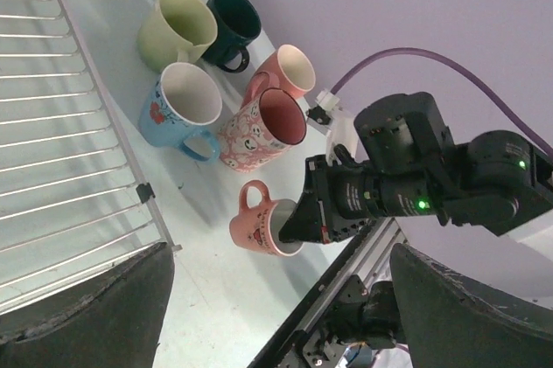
Prompt: Looking from the bottom of the picture upward, is the speckled pink mug at (262, 131) seen earlier than the orange mug at (255, 226)?
A: no
B: yes
Response: A

Prompt: Turning the image 90 degrees counterclockwise, in which half would the dish rack at (36, 210) land, top or bottom?
A: top
B: bottom
Response: B

